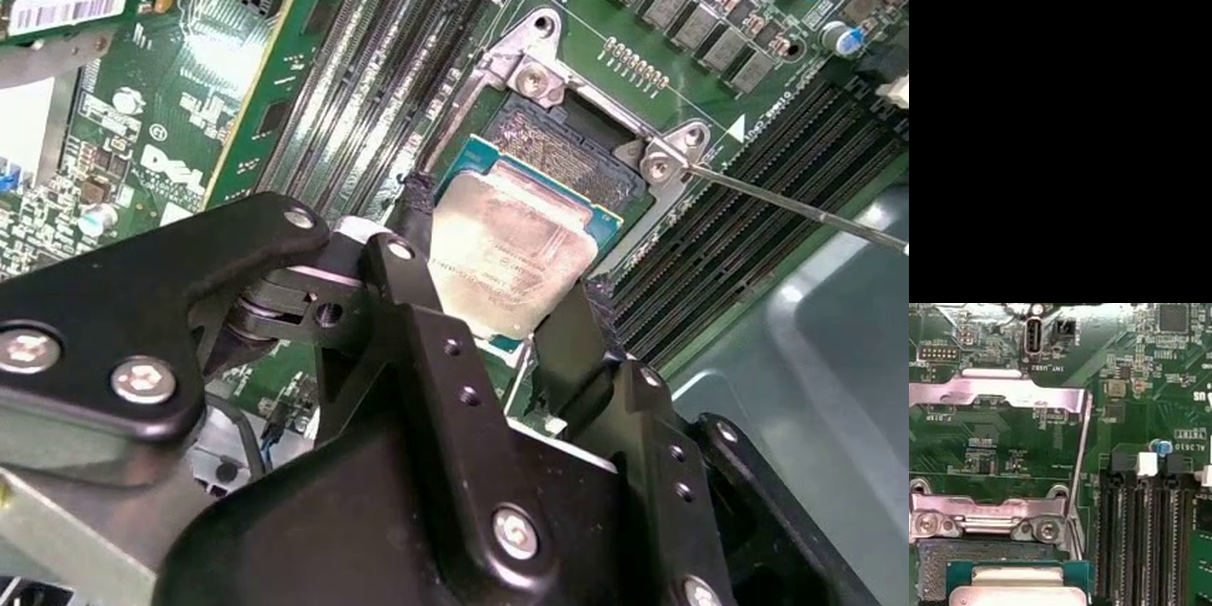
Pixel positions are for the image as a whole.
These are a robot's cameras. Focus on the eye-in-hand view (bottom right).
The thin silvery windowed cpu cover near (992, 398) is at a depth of 0.193 metres.
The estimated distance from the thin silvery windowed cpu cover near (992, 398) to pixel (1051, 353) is 0.031 metres.
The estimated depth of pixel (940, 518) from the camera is 0.187 metres.
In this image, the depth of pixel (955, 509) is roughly 0.187 metres.
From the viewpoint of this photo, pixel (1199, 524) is 0.193 metres away.
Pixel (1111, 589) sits 0.198 metres from the camera.
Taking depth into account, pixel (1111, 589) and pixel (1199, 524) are 0.041 metres apart.
